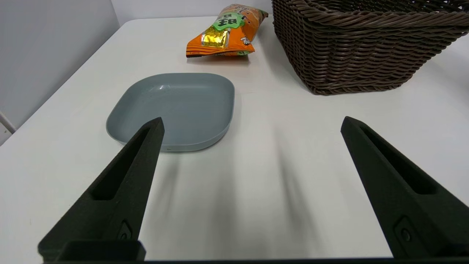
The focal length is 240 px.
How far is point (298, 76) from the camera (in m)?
0.350
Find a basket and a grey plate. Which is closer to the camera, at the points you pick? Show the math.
Basket: pixel (359, 43), depth: about 26.2 cm
Grey plate: pixel (189, 98), depth: about 31.6 cm
Compare the depths: 26.2 < 31.6
Closer to the camera: basket
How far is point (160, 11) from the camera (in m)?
0.571
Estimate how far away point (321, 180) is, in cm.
21.6
